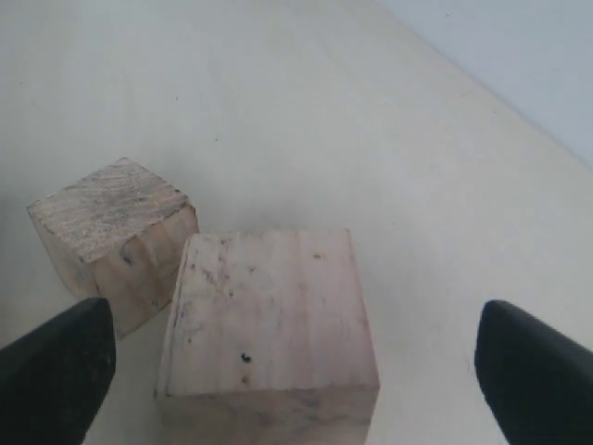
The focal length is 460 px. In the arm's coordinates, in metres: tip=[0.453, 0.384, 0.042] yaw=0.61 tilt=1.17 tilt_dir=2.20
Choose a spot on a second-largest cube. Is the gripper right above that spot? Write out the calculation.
Second-largest cube: pixel (270, 316)
Spot straight below the gripper: (294, 350)
Error right in the image ≈ -0.008 m
Error up in the image ≈ 0.012 m
Image right, in the arm's axes = (cos(yaw), sin(yaw)) = (cos(0.61), sin(0.61)) = (0.820, 0.573)
Image up, in the arm's axes = (-sin(yaw), cos(yaw)) = (-0.573, 0.820)
Move = error right × image right + error up × image up = -0.008 × (0.820, 0.573) + 0.012 × (-0.573, 0.820) = (-0.013, 0.005) m
Goal = tip + move = (0.453, 0.384) + (-0.013, 0.005) = (0.440, 0.389) m
Length of the move = √((-0.013)² + 0.005²) = 0.014 m
Lined up (within 0.02 m)? 0.014 < 0.02, so yes
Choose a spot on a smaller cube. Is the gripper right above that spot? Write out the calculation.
Smaller cube: pixel (112, 233)
Spot straight below the gripper: (294, 350)
Error right in the image ≈ -0.071 m
Error up in the image ≈ 0.057 m
Image right, in the arm's axes = (cos(yaw), sin(yaw)) = (cos(0.61), sin(0.61)) = (0.820, 0.573)
Image up, in the arm's axes = (-sin(yaw), cos(yaw)) = (-0.573, 0.820)
Move = error right × image right + error up × image up = -0.071 × (0.820, 0.573) + 0.057 × (-0.573, 0.820) = (-0.091, 0.006) m
Goal = tip + move = (0.453, 0.384) + (-0.091, 0.006) = (0.362, 0.390) m
Length of the move = √((-0.091)² + 0.006²) = 0.091 m
Lined up (within 0.02 m)? 0.091 ≥ 0.02, so no
